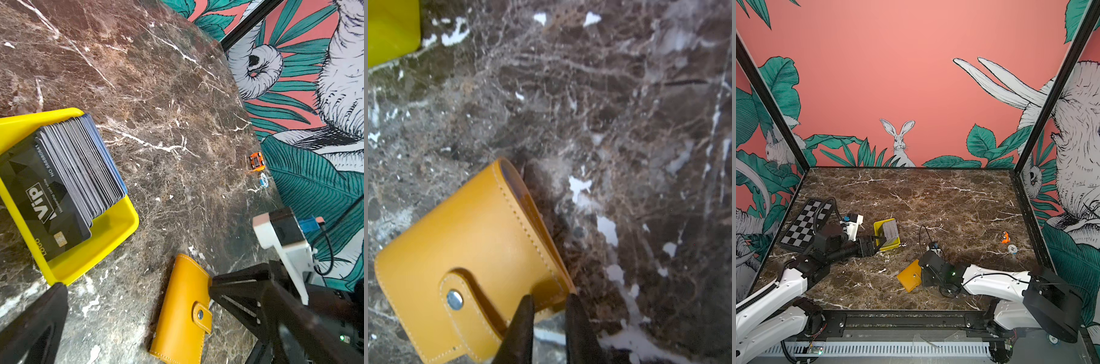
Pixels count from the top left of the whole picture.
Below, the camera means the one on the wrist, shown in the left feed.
[request] Estimate the distance from the camera to the yellow tray seen at x=112, y=234. Measure in inches.
[reply] 7.8 inches
[request] From the camera, how far is the spot at pixel x=92, y=108, in inches?
[reply] 10.1 inches
[request] Of the two, the credit cards seen at x=66, y=176 and the spot at pixel x=270, y=158, which is closest to the camera?
[reply] The credit cards seen at x=66, y=176
